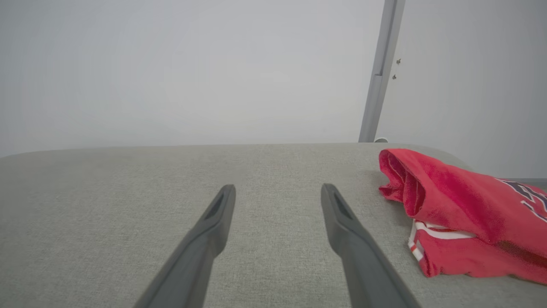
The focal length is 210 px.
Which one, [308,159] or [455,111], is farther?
[455,111]

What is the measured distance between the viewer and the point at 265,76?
534mm

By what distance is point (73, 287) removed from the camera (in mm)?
200

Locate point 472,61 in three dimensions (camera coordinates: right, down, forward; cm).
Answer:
(57.9, -27.0, 58.0)

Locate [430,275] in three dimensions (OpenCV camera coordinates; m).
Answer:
(0.146, 0.112, 0.188)

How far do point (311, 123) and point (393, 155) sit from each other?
13.45 inches

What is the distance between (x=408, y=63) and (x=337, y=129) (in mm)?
276

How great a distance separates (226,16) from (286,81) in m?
0.20

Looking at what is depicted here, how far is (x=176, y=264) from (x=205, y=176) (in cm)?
28.6

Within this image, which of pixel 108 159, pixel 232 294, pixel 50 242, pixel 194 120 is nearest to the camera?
pixel 232 294

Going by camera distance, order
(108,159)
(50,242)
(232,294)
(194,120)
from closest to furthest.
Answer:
(232,294), (50,242), (108,159), (194,120)

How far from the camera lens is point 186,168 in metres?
0.36

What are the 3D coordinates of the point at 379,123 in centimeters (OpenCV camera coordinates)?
(34.7, -9.9, 67.6)

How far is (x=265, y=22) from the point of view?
1.562 ft

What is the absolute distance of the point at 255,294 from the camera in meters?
0.19

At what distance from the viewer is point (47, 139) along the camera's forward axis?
0.63 metres

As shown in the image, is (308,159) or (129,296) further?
(308,159)

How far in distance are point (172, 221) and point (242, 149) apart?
18.9cm

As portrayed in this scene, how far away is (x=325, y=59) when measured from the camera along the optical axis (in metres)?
0.51

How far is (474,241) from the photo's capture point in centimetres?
20.9

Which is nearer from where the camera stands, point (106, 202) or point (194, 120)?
point (106, 202)

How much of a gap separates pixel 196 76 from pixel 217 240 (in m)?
0.54

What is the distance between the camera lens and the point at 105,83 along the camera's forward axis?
1.783 ft
